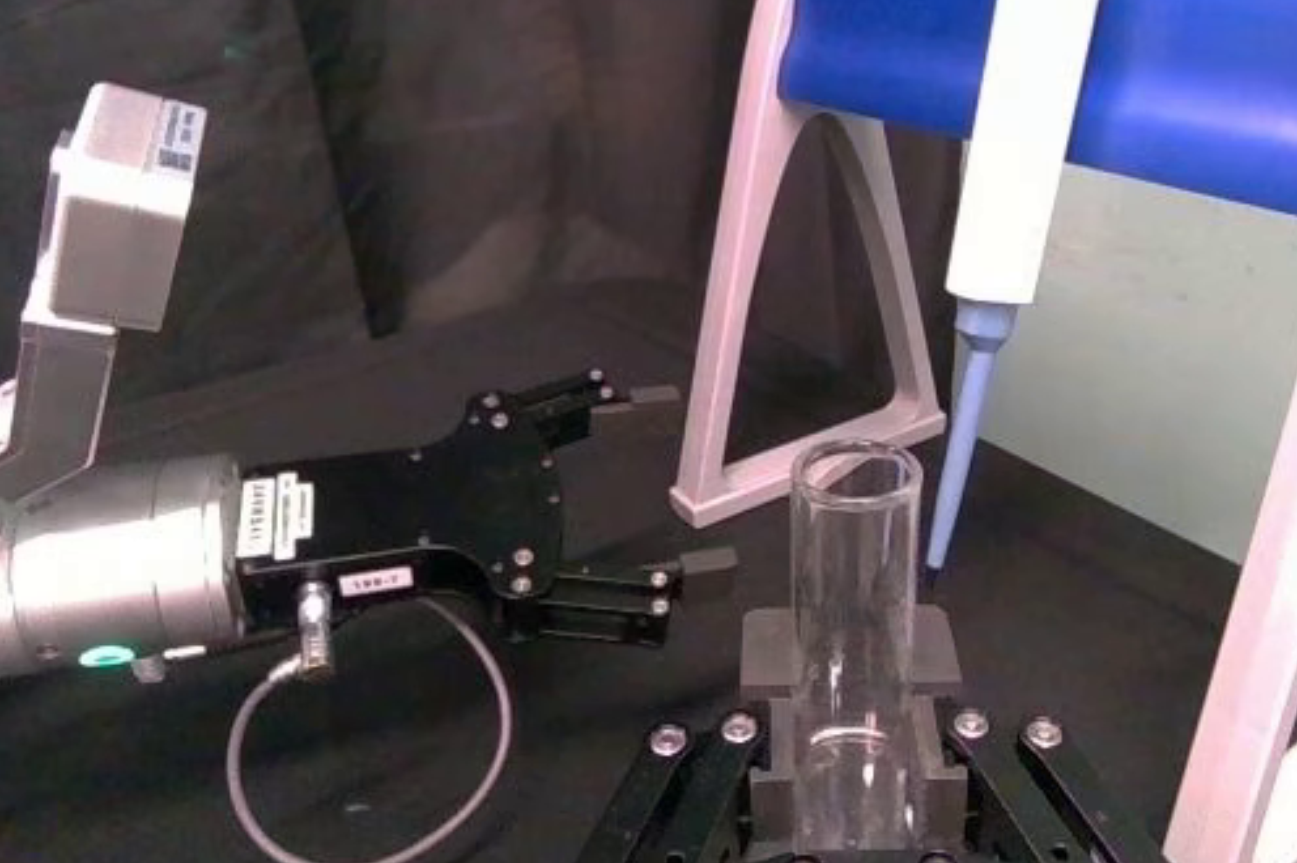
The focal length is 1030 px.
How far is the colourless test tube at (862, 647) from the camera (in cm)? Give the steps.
Real span ≈ 1.5 cm
Opposite edges: (798, 647), (911, 647)
Apparent span = 911 - 798 = 113 px
Depth = focal length × real span / apparent span = 1030 × 1.5 / 113 = 13.7 cm
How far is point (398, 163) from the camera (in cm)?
73.3
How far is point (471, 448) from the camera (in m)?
0.349
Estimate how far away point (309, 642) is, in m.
0.294
